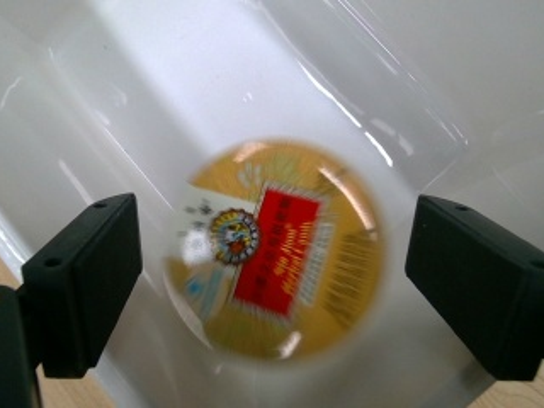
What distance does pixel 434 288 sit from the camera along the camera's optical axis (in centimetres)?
9.6

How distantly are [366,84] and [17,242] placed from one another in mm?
192

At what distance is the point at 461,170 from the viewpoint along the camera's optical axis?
0.688ft

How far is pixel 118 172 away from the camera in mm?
209

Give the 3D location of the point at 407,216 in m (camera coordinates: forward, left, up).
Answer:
(0.207, -0.073, -0.007)

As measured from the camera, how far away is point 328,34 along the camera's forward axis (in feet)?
0.701

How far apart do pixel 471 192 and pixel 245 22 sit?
0.157 meters

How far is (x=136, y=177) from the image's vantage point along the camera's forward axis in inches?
8.26

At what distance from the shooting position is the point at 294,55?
0.699 feet

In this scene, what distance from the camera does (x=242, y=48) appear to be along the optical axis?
0.698 feet

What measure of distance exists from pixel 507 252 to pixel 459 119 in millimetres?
159

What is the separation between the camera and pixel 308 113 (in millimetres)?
212

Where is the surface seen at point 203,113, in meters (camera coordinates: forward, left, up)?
(0.212, 0.040, 0.053)

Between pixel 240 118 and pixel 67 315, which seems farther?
pixel 240 118

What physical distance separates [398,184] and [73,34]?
0.210 metres

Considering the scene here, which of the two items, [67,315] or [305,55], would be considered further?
[305,55]
